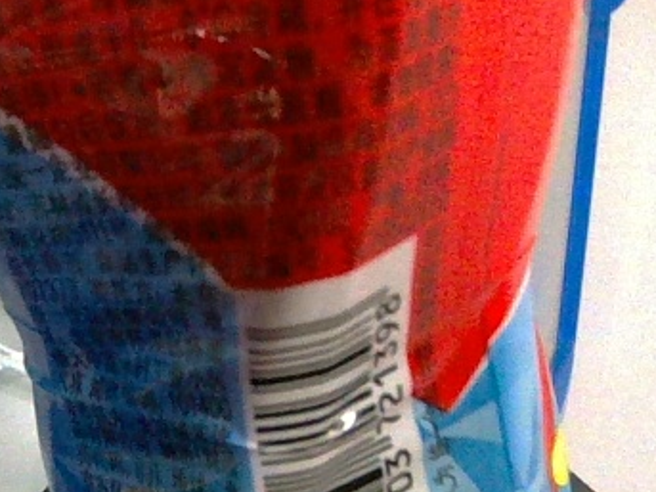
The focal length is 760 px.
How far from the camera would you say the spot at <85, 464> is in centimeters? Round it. 6 cm
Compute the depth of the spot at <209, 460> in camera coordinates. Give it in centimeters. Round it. 6 cm
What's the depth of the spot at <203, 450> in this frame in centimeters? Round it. 6 cm
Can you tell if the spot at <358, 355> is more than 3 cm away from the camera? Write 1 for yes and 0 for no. 1
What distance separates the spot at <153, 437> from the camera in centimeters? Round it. 6 cm
